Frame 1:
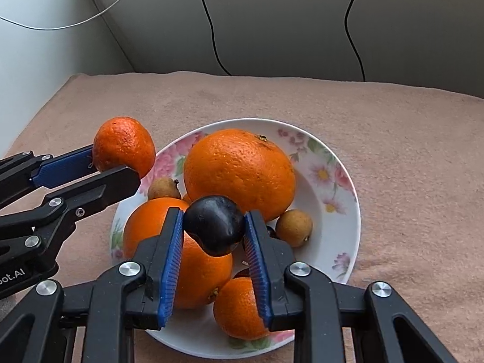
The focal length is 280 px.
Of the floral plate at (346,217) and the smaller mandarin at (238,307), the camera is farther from the floral plate.
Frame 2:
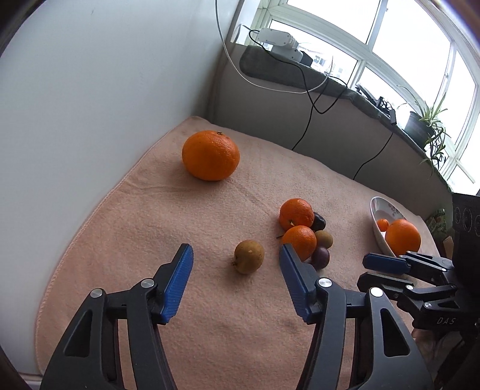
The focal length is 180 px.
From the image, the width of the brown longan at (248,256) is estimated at 2.5 cm.
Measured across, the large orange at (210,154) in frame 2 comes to 7.0 cm.
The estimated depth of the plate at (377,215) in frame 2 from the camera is 27.3 cm.
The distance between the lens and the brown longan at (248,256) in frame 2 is 14.2 cm.
